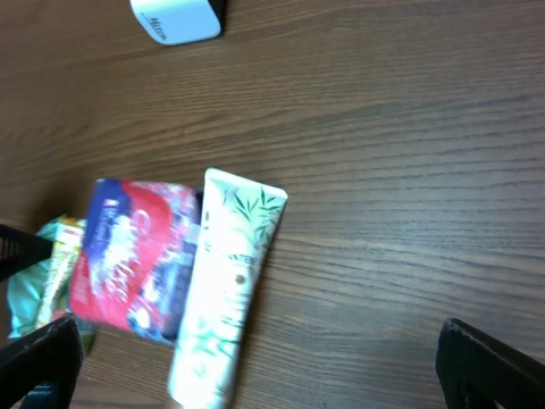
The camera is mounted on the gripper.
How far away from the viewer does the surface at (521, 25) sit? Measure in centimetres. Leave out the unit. 29.9
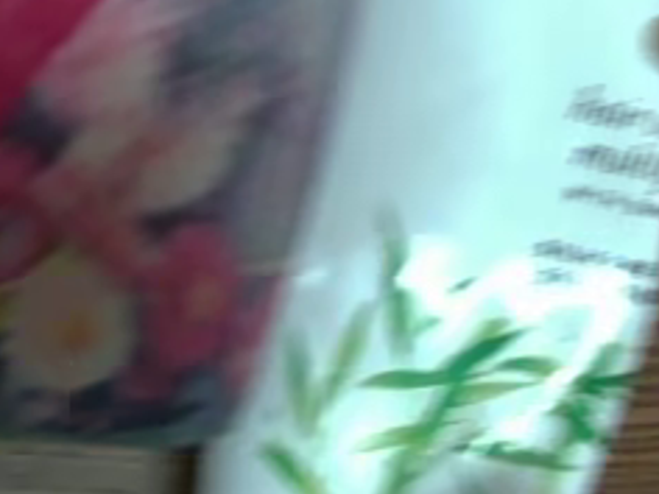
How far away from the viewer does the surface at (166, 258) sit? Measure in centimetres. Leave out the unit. 9.7
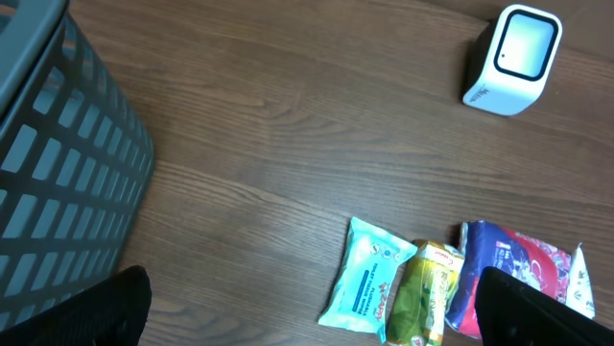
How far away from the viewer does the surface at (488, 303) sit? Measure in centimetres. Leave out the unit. 8.7
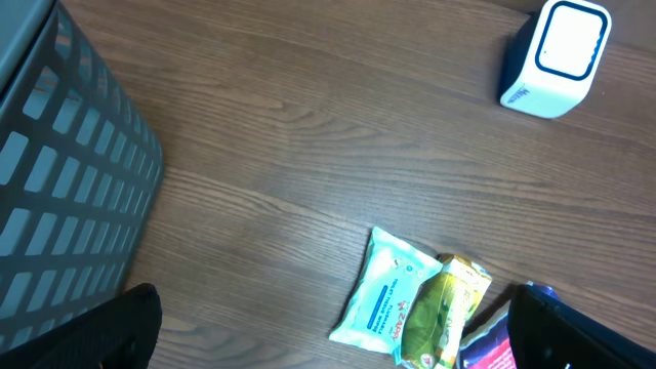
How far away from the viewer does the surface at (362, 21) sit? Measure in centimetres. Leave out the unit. 47.0
